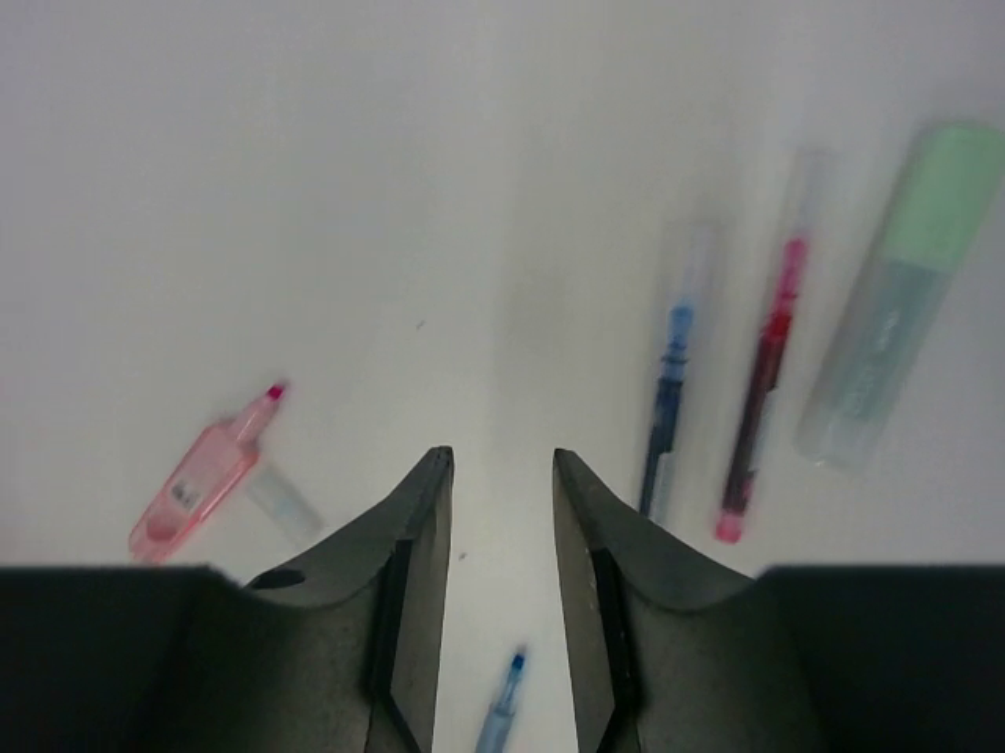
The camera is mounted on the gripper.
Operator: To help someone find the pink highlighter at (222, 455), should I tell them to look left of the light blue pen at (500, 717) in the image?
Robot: yes
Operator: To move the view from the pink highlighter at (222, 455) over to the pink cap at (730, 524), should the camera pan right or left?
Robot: right
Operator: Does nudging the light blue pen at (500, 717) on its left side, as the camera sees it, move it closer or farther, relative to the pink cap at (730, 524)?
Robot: closer
